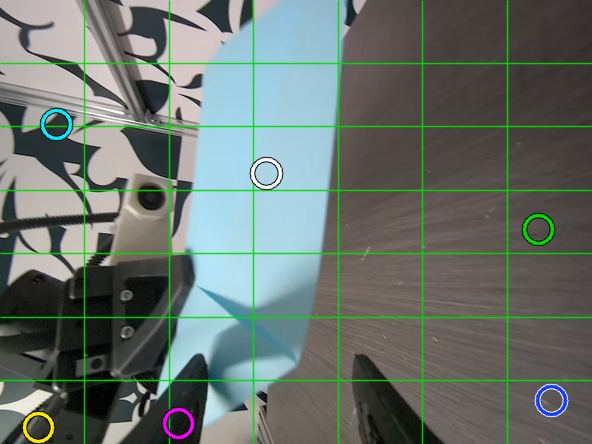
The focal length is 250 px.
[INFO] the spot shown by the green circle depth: 153 millimeters.
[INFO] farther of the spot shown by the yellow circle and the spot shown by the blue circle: The spot shown by the yellow circle.
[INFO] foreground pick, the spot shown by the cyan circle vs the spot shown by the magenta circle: The spot shown by the magenta circle.
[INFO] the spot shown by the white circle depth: 80 millimeters.
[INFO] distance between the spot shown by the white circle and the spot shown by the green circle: 167 millimeters.
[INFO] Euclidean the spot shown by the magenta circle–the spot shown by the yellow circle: 248 millimeters.
